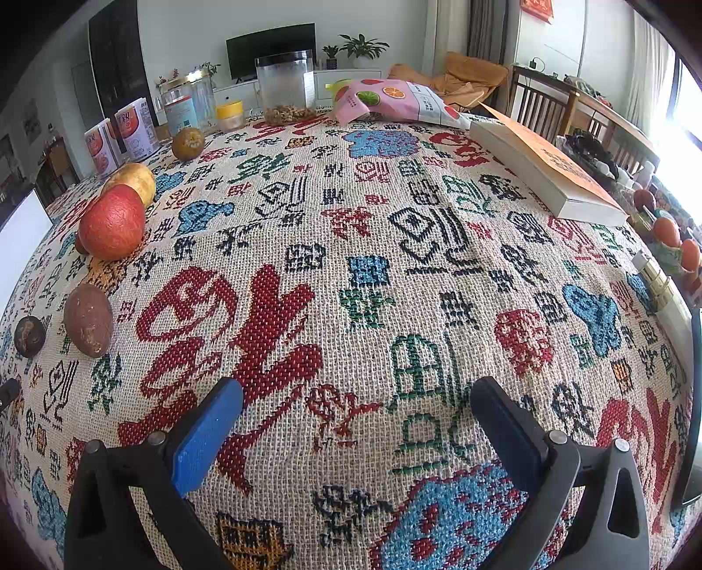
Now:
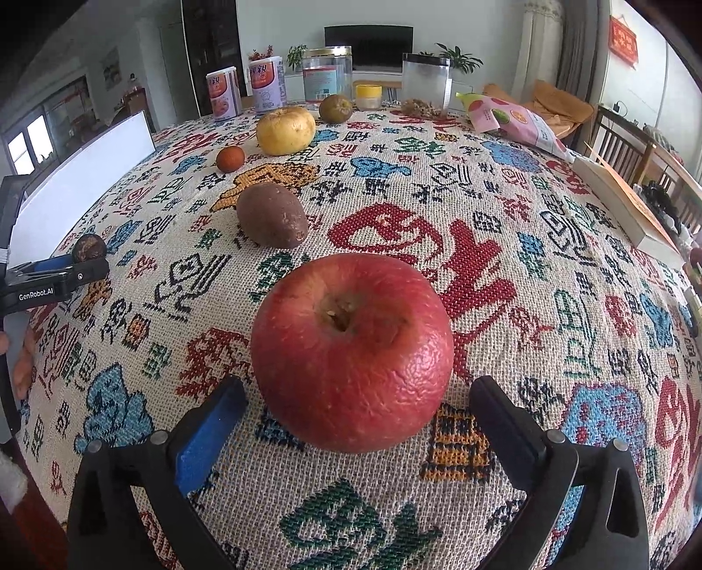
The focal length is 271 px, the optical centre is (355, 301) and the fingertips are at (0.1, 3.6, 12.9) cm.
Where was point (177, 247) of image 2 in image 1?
[51, 353]
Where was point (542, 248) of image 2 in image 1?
[385, 271]
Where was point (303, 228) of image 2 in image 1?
[99, 336]
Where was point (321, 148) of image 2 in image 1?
[162, 202]
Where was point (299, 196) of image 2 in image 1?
[124, 279]
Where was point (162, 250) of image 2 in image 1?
[44, 357]
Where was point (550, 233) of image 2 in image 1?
[404, 242]
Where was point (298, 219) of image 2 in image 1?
[91, 331]
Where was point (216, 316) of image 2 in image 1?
[74, 426]
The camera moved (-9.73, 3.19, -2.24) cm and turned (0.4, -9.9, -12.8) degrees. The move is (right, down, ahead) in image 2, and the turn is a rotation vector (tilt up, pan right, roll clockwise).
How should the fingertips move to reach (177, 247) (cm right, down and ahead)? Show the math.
In image 1: (51, 353)
Lens distortion: large, but it mostly cancels out here
Without the rotation = (51, 353) rotated by (-0.4, 9.9, 12.8) degrees = (137, 293)
Shift in y = 293 - 247 = 46 px
Pixels from centre = 293 - 301 = -8 px
Depth = (focal length * move down - pixels from centre * move ahead) / shift = (271 * 3.19 - (-8) * (-2.24)) / 46 = (864.49 - 17.92) / 46 = 846.57 / 46 = 18.4 cm
Right of the camera ~ -14.5 cm
Down from the camera ~ -4.4 cm
From the fingertips = (right, down, depth) - fingertips = (-14.5, -4.4, 18.4) - (0.1, 3.6, 12.9) = (-14.6, -8.0, 5.5) cm
Between the fingers? no
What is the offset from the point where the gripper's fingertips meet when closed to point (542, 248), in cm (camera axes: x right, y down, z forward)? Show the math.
In image 1: (385, 271)
Lens distortion: too large to triangulate
Estimated depth ~ 16.9 cm
Right of the camera ~ 14.4 cm
Down from the camera ~ -4.1 cm
From the fingertips = (right, down, depth) - fingertips = (14.4, -4.1, 16.9) - (0.1, 3.6, 12.9) = (14.3, -7.7, 4.0) cm
Between the fingers? no
